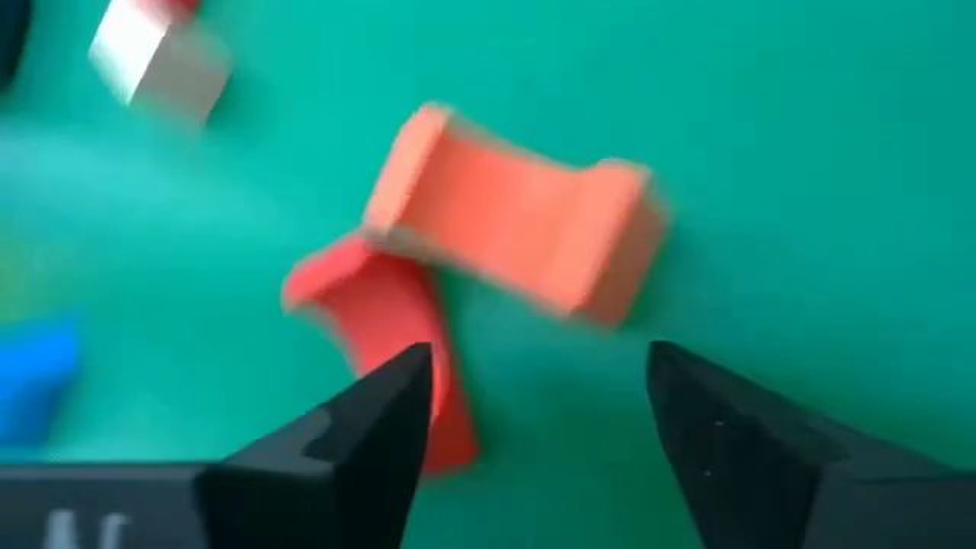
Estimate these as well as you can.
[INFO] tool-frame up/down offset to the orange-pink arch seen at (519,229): Up by 27 mm.
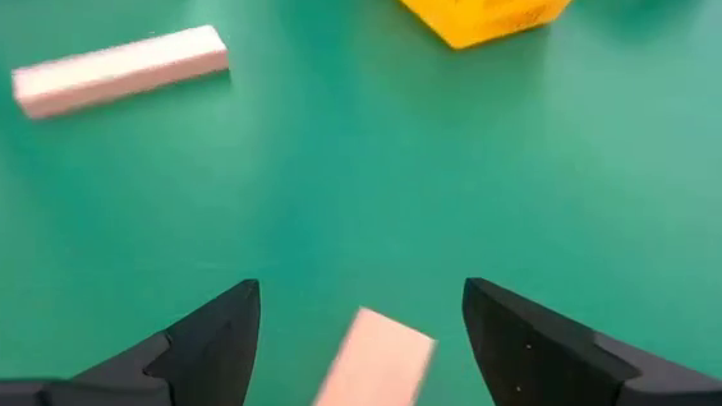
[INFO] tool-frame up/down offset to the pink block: Down by 60 mm.
